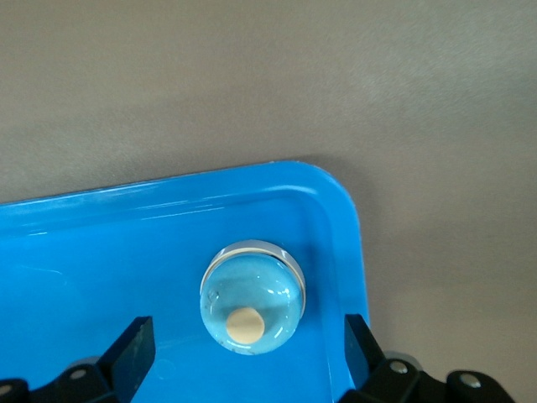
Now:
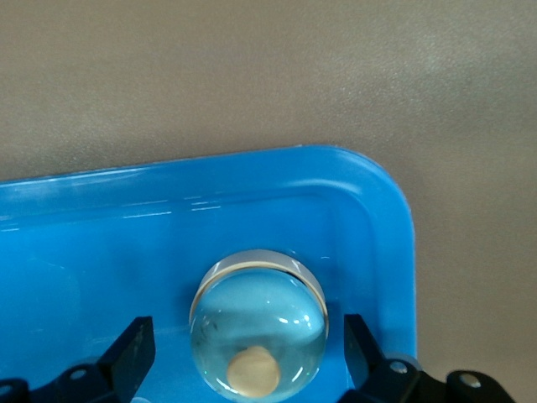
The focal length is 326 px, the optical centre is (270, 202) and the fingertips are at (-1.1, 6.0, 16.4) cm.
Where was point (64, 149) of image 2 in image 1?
[105, 169]
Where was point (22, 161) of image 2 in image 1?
[75, 178]
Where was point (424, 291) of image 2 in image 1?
[373, 268]
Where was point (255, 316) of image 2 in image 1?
[247, 286]
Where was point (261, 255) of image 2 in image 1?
[253, 243]
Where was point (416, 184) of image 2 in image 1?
[369, 186]
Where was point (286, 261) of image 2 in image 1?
[273, 248]
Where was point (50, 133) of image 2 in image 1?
[96, 158]
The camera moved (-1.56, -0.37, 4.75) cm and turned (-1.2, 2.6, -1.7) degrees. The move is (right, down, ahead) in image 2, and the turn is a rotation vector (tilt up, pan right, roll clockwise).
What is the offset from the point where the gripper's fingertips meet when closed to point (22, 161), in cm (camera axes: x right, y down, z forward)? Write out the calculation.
Same point in image 1: (75, 178)
Lens distortion: small
With the camera's turn undone = (75, 178) rotated by (1.2, -2.6, 1.7) degrees = (55, 164)
Parallax in x = 55 − 22 = 33 px
Pixels from centre = 55 − 270 = -215 px
Depth = (focal length × move right − pixels from centre × move ahead) / parallax = (326 × (-1.56) − (-215) × 4.75) / 33 = (-508.56 − (-1021.25)) / 33 = 512.69 / 33 = 15.5 cm
Right of the camera ≈ -12.0 cm
Down from the camera ≈ -2.0 cm
Offset = (right, down, depth) − fingertips = (-12.0, -2.0, 15.5) − (-1.1, 6.0, 16.4) = (-10.9, -8.0, -0.9) cm
Between the fingers? no
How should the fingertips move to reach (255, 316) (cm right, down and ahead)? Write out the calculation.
Same point in image 1: (247, 286)
Lens distortion: small
With the camera's turn undone = (247, 286) rotated by (1.2, -2.6, 1.7) degrees = (230, 278)
Parallax in y = 278 − 316 = -38 px
Pixels from centre = 278 − 202 = 76 px
Depth = (focal length × move down − pixels from centre × move ahead) / parallax = (326 × (-0.37) − 76 × 4.75) / (-38) = (-120.62 − 361) / (-38) = -481.62 / (-38) = 12.7 cm
Right of the camera = (x − centre x) × depth / focal length = (255 − 270) × 12.7 / 326 = -0.6 cm
Down from the camera = (y − centre y) × depth / focal length = (316 − 202) × 12.7 / 326 = 4.4 cm
Offset = (right, down, depth) − fingertips = (-0.6, 4.4, 12.7) − (-1.1, 6.0, 16.4) = (0.5, -1.6, -3.7) cm
Between the fingers? no
